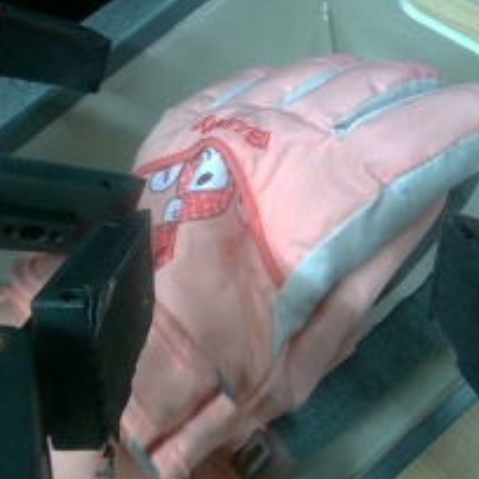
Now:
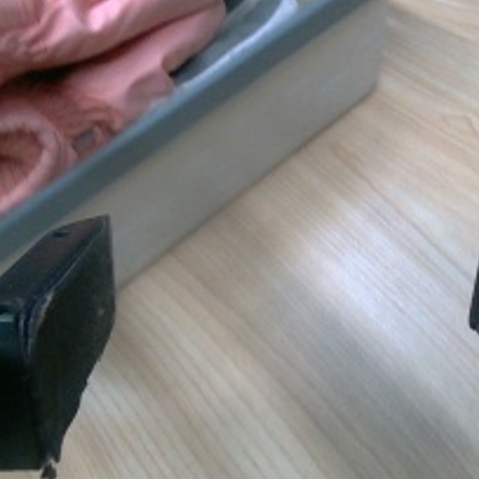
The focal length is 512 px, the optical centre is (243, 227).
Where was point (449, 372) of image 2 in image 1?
out of view
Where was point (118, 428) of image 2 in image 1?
out of view
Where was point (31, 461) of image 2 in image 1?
on the gripper
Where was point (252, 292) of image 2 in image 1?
out of view
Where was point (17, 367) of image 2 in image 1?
on the gripper
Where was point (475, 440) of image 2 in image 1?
out of view
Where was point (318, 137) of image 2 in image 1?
out of view
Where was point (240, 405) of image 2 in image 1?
out of view
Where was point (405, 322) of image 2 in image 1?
out of view
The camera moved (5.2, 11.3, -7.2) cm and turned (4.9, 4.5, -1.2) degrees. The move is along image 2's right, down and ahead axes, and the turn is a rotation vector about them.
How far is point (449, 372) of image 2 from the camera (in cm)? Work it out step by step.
Same point in image 1: out of view, so can't triangulate
Depth by eye ~ 20.8 cm
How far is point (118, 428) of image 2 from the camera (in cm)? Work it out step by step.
Same point in image 1: out of view, so can't triangulate
Depth by eye ~ 22.0 cm
